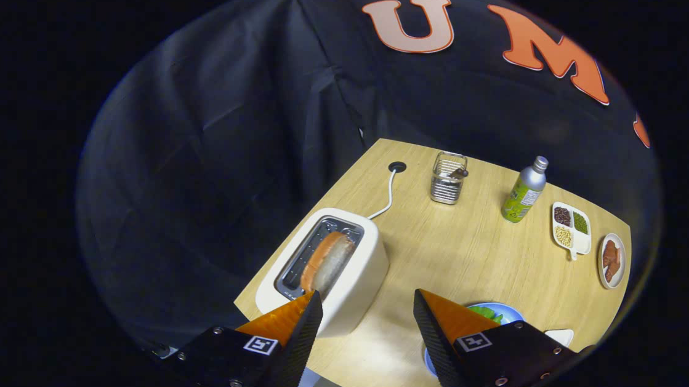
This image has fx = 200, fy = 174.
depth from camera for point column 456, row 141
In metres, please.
0.687 meters
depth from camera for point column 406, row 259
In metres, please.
0.392 meters
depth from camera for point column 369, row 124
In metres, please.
0.948 meters
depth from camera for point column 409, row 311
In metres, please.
0.306 meters
